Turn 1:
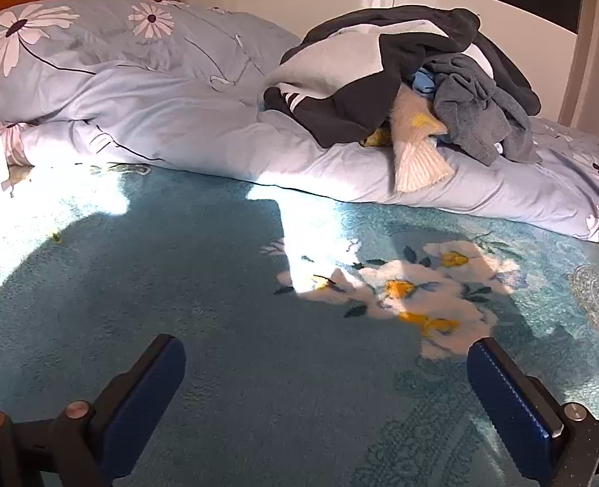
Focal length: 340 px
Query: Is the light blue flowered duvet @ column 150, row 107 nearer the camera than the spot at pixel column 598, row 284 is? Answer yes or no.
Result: No.
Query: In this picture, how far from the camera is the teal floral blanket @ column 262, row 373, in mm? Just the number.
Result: 189
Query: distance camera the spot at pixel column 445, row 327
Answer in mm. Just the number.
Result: 226
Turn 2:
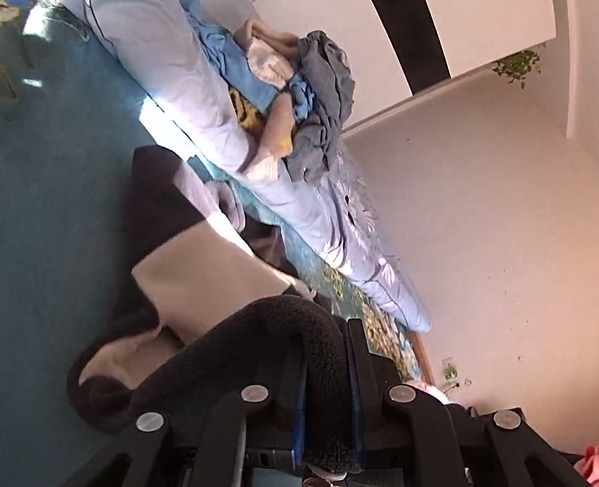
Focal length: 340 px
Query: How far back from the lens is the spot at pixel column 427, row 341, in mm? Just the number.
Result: 2341
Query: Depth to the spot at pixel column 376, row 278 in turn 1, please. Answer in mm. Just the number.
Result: 270
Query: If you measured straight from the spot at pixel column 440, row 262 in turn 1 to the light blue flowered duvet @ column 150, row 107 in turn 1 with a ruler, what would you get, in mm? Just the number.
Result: 366
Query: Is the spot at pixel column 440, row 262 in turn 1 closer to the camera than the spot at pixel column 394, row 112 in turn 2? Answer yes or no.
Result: Yes.
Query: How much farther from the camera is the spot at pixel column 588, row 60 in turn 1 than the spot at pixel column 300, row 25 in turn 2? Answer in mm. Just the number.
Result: 521
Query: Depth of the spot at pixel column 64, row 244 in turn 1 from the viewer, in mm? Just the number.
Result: 266
